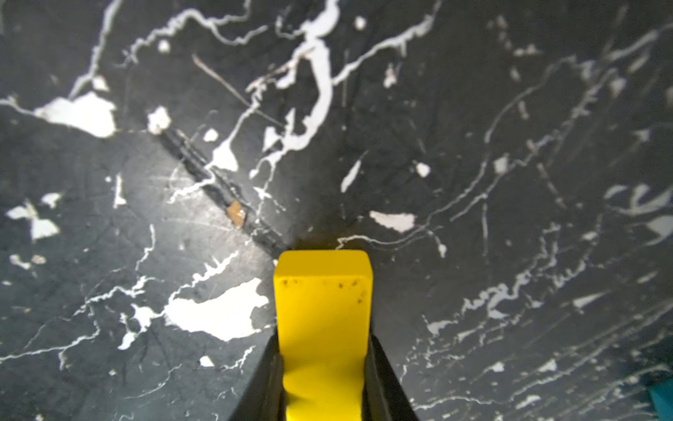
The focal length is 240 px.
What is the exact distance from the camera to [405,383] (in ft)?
0.33

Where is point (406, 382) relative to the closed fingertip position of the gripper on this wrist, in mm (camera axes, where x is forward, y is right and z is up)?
(4, 32, -16)

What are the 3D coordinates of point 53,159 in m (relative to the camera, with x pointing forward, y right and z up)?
(0.067, -0.078, 0.014)

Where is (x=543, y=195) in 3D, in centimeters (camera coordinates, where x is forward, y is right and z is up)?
(7.3, 6.7, 0.5)

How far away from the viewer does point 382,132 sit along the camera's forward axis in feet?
0.22

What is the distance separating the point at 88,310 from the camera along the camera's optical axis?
0.09 meters

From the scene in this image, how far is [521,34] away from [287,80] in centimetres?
6.0

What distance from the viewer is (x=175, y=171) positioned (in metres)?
0.07

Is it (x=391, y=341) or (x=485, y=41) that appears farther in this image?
(x=391, y=341)

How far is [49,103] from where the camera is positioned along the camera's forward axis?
6.2 cm

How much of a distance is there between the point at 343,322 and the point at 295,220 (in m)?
0.03

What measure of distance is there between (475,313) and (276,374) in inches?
2.86

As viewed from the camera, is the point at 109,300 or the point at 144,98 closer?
the point at 144,98

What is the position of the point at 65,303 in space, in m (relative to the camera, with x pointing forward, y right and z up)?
(0.084, -0.094, -0.030)

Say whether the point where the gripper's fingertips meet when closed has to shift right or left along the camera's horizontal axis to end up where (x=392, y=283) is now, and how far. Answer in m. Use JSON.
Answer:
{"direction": "right", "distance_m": 0.022}

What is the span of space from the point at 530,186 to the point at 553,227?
0.057 ft

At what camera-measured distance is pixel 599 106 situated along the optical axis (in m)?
0.07

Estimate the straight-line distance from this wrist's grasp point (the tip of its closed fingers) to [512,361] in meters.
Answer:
0.07

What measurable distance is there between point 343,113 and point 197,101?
0.04 m

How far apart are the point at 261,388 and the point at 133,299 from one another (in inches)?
2.24

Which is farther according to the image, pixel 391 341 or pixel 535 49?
pixel 391 341

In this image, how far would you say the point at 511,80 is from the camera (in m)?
0.06

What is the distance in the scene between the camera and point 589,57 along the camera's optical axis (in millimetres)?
61

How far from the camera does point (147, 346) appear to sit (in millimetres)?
91

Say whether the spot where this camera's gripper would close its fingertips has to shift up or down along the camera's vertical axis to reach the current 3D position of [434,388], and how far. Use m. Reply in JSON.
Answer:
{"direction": "down", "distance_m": 0.019}
